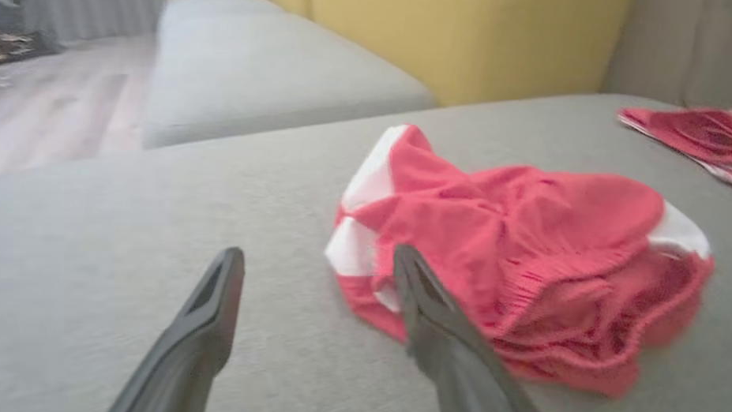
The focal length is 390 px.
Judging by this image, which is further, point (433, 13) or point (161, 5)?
point (161, 5)

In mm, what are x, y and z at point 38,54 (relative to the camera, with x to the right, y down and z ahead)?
(-2299, -1086, 2443)

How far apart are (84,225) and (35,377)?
149 millimetres

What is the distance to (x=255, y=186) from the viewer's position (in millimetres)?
357

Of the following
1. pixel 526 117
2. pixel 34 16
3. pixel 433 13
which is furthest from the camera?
pixel 34 16

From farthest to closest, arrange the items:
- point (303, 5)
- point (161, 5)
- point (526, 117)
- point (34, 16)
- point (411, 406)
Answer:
point (161, 5), point (34, 16), point (303, 5), point (526, 117), point (411, 406)

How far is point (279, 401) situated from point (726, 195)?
1.486 feet

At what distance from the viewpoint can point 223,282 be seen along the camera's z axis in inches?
3.33

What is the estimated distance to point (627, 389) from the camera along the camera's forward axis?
0.23 metres

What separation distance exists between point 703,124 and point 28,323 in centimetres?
64.7

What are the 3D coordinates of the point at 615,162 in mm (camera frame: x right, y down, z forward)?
(255, -44, 428)

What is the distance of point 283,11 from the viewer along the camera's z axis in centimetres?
171.4

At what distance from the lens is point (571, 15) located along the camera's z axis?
28.41 inches

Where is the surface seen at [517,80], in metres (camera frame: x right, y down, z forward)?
(0.277, -0.231, 0.760)

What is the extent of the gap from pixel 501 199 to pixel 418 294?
0.22 meters

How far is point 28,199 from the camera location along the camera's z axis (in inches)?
13.36

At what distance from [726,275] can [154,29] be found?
12.775 feet

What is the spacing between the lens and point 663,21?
2.440 ft

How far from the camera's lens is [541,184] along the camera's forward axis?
238mm

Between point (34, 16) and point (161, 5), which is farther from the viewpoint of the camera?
point (161, 5)

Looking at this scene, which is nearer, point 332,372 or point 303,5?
point 332,372

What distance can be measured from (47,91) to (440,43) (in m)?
2.06

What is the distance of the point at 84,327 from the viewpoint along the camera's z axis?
0.22 m
